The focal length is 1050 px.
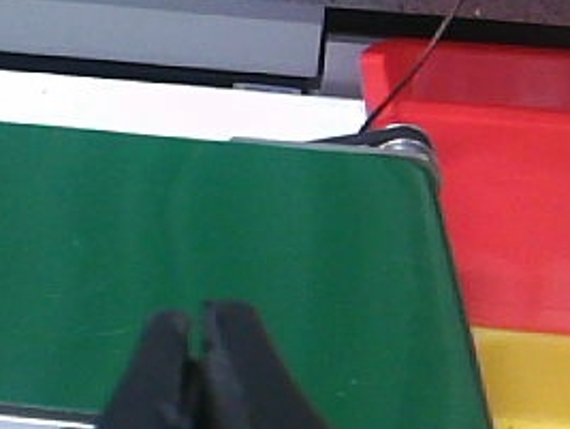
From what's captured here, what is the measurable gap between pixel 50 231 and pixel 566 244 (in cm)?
25.4

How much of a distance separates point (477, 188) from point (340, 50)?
0.407 ft

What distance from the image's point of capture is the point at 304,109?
582 mm

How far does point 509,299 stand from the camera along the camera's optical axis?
44.6cm

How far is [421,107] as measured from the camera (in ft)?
1.94

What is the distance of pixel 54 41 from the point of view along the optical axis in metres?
0.60

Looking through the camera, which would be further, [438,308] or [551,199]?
[551,199]

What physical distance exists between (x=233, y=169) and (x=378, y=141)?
6.6cm

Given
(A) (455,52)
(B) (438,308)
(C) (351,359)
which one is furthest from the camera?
(A) (455,52)

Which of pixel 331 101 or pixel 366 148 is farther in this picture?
pixel 331 101

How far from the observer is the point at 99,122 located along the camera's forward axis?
55.0 centimetres

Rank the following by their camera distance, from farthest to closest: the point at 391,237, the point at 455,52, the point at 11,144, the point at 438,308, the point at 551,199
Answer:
the point at 455,52, the point at 551,199, the point at 11,144, the point at 391,237, the point at 438,308

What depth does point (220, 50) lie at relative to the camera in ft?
1.96

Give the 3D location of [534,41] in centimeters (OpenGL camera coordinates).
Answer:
(13.8, 9.6, -59.1)

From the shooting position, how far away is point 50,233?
1.091 ft

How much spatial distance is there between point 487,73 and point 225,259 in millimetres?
303

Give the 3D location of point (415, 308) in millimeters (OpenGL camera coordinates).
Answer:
(38, -27, -320)

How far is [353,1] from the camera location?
0.56 metres

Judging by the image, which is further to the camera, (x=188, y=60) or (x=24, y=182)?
(x=188, y=60)

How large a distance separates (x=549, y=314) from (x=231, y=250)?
16.2 cm

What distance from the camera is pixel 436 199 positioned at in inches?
14.72

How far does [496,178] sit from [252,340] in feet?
1.46

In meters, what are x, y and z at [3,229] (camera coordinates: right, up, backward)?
(-0.090, -0.005, -0.332)
